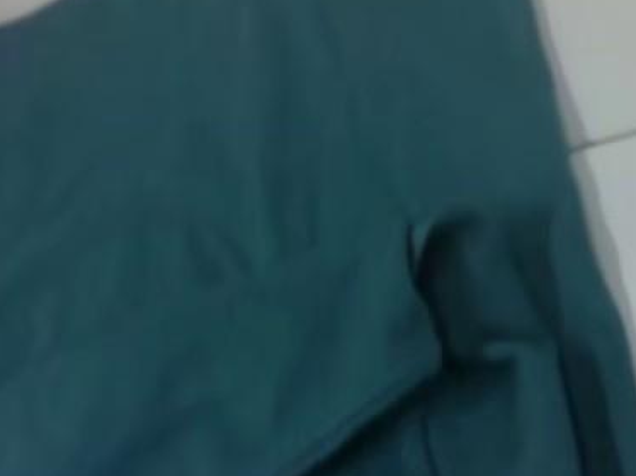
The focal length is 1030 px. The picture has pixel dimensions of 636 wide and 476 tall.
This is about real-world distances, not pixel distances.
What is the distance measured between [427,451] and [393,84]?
0.530 ft

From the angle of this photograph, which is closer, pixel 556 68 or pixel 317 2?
pixel 556 68

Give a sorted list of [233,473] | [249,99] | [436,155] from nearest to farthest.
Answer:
[233,473]
[436,155]
[249,99]

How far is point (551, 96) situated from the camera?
35.8 cm

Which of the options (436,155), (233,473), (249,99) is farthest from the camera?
(249,99)

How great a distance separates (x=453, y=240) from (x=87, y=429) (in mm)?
127

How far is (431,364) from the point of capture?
285 mm

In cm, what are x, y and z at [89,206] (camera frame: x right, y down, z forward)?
(-9.5, -1.3, 43.0)

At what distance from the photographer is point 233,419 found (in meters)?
0.307

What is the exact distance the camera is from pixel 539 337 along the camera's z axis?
11.68 inches

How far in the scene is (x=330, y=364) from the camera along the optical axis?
0.295 m

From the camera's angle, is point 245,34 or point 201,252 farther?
point 245,34

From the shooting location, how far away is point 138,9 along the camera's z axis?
50.0 cm

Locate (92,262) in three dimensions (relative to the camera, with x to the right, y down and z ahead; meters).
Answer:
(-0.089, 0.010, 0.409)

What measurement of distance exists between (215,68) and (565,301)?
0.208 metres

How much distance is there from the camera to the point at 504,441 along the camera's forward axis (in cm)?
28.1

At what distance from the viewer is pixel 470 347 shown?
11.74 inches

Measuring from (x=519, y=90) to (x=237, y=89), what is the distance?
0.126 m

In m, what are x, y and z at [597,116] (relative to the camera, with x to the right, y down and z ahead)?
(0.093, -0.040, 0.346)

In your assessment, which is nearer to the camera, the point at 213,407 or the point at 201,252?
the point at 213,407

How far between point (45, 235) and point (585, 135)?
0.223 m

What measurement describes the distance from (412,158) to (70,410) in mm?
146

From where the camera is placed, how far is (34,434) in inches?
12.81
